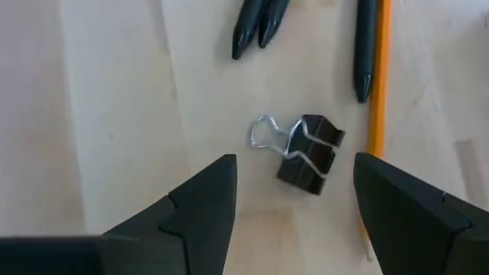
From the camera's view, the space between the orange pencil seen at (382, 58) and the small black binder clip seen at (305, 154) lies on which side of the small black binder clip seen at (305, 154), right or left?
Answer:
right
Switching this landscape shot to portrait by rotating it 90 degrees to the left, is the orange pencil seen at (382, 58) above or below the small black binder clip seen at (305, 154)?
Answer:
above
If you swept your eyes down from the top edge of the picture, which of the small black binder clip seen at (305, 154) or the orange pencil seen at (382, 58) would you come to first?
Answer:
the orange pencil
